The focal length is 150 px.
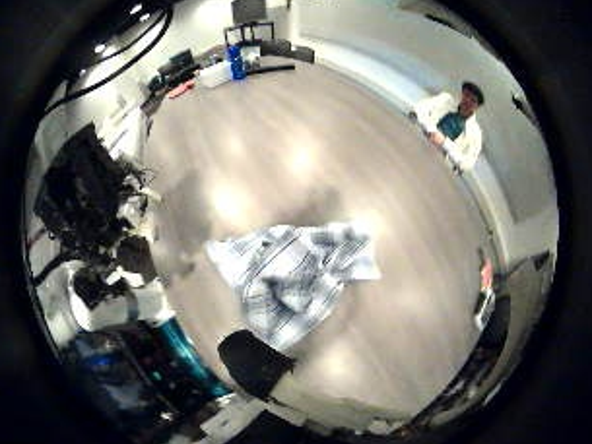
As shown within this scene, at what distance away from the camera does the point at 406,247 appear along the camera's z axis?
0.337 m

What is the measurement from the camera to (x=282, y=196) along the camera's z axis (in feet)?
1.193

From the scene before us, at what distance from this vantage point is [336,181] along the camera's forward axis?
0.386m

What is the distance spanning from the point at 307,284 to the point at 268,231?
0.144 meters

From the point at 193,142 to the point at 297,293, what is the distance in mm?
592

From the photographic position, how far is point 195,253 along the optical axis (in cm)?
30.8

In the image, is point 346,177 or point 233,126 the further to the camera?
point 233,126

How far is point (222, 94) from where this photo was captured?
1.759ft

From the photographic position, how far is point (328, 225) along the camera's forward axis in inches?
12.88

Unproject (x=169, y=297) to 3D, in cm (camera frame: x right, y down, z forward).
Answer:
(-32.0, 19.6, 26.7)

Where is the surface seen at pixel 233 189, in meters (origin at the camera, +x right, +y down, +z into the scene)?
(-0.165, -0.088, 0.365)

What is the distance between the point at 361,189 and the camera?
38.2cm

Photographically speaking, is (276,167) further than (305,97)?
No

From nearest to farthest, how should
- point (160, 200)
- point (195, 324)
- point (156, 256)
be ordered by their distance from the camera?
1. point (160, 200)
2. point (195, 324)
3. point (156, 256)

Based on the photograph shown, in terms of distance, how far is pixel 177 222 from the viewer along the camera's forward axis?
0.329 meters

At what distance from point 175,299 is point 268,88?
92.4 centimetres

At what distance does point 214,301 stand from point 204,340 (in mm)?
109

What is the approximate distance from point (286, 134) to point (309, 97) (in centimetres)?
29.7

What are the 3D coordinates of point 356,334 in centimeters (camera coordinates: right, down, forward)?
(14.0, 25.5, 26.8)

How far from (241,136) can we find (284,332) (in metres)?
0.547

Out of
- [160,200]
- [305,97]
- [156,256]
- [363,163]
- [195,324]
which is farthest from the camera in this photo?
[305,97]

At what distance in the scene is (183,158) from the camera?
15.61 inches

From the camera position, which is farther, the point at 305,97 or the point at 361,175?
the point at 305,97
